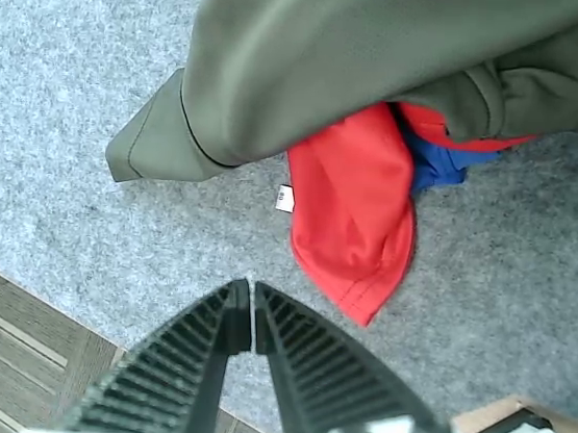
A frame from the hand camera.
(1) Depth to pixel <139, 10>, please. (in cm)
Solution: 29.0 centimetres.
(2) How far is pixel <296, 277> from me, looking through this camera? (in cm)
Solution: 26.8 centimetres.
(3) What's the camera depth reading for pixel <330, 13>? (in cm)
Solution: 15.4 centimetres.
